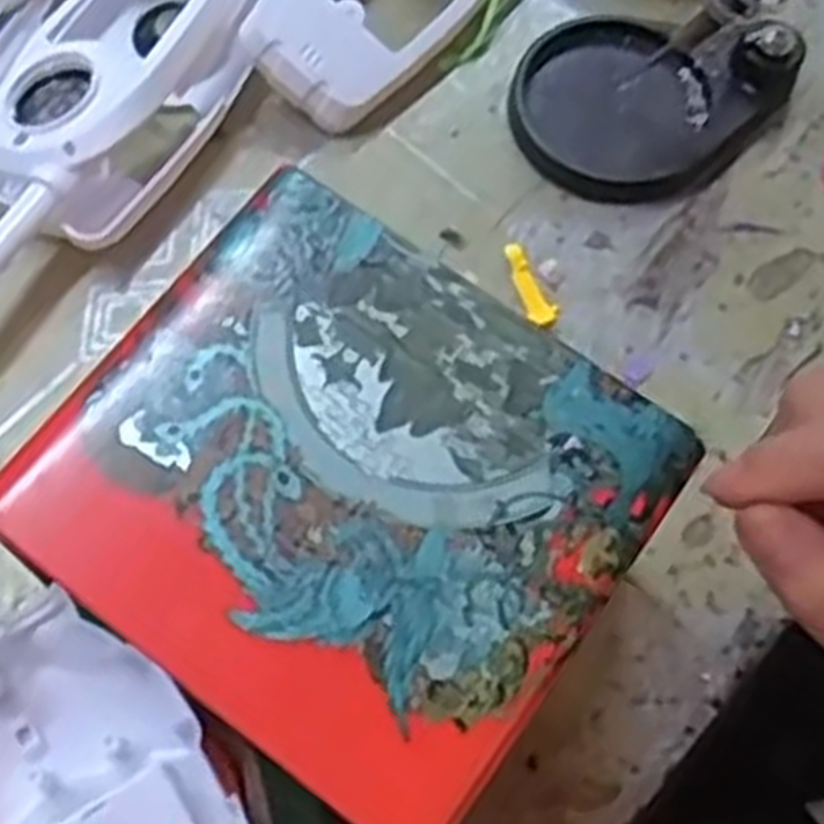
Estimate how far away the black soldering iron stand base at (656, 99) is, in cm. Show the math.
Edge pixels: (506, 107), (785, 111)
Actual size ~ 9.0 cm
Size in the image = sqrt((785 - 506)**2 + (111 - 107)**2) = 279 px
Focal length ~ 1250 px
Distance from the camera = focal length * actual size / size in the image = 1250 * 9.0 / 279 = 40.3 cm
